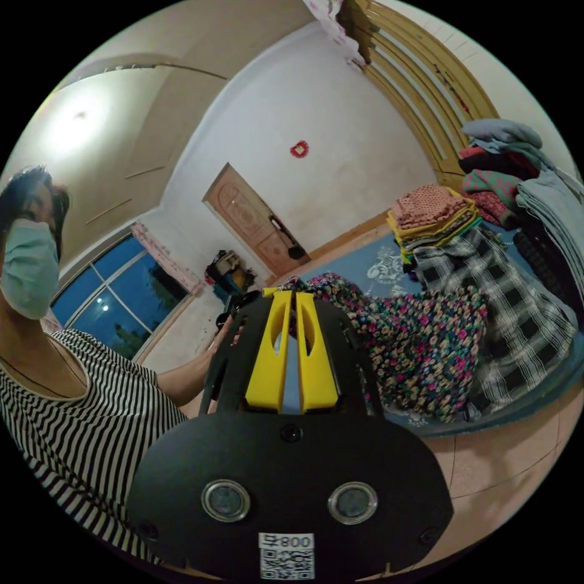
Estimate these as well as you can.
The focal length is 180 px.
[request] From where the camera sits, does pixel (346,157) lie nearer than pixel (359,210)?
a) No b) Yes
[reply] b
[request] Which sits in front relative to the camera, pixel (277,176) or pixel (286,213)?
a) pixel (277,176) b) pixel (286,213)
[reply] a
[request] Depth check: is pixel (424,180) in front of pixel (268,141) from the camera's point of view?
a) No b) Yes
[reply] b
